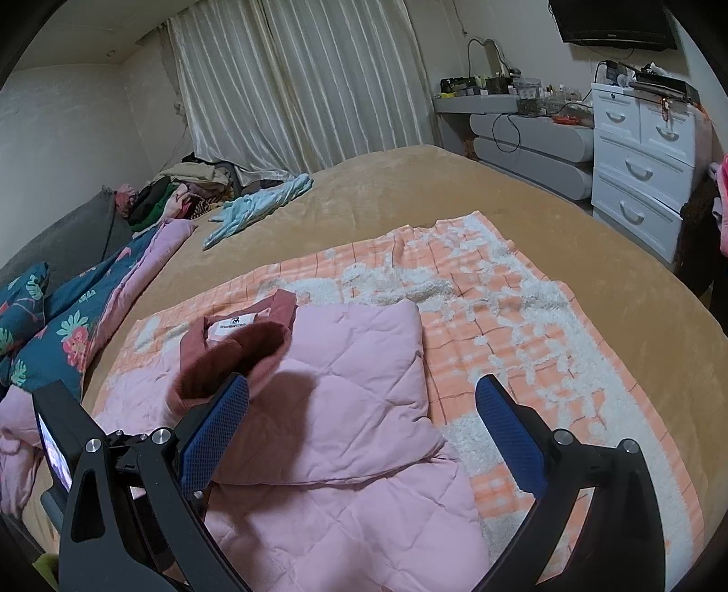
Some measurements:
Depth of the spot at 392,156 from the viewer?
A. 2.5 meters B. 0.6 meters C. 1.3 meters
C. 1.3 meters
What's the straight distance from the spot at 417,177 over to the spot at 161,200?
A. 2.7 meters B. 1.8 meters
B. 1.8 meters
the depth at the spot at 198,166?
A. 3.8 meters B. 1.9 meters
B. 1.9 meters
